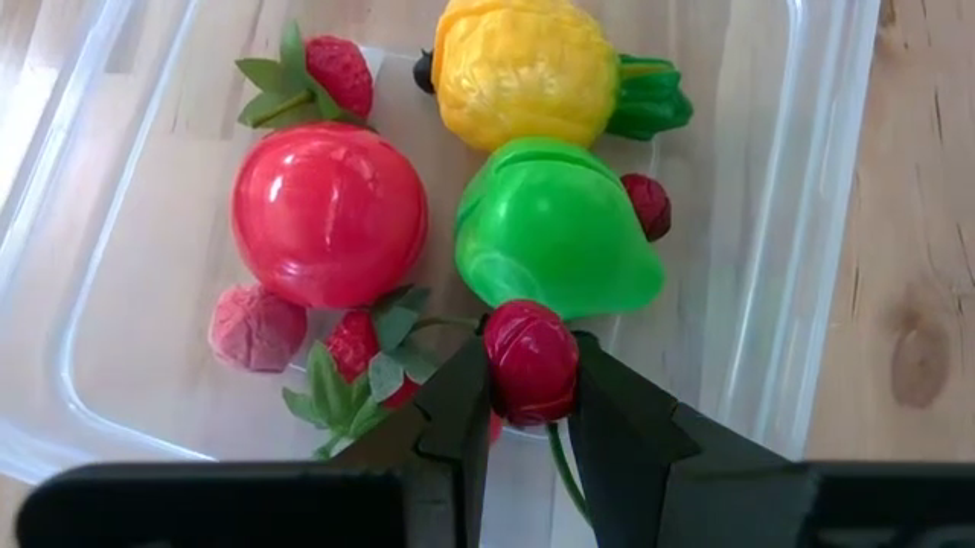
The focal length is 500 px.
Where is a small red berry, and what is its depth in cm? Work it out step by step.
Location: (530, 361)
Edges: (523, 302), (543, 424)
Size in the image = √((543 - 523)² + (424 - 302)²) = 124 px
Real size ≈ 2.3 cm
Distance from the camera = focal length × real size / size in the image = 500 × 2.3 / 124 = 9.3 cm
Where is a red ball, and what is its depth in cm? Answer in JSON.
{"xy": [328, 213], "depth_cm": 12.9}
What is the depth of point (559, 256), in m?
0.122
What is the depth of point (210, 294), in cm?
17.6
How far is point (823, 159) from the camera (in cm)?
17.0
